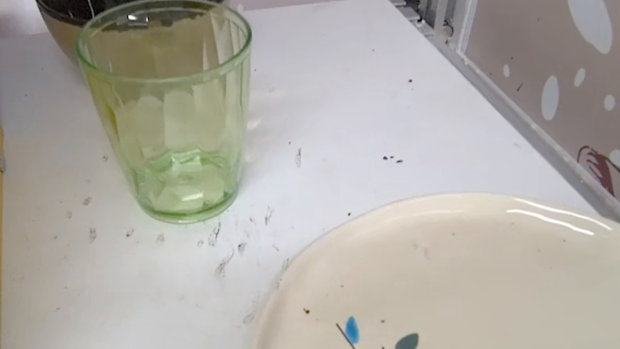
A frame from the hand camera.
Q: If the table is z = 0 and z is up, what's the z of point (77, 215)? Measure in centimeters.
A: It's 0.0cm up.
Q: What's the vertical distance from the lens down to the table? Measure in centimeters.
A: It's 18.1cm up.
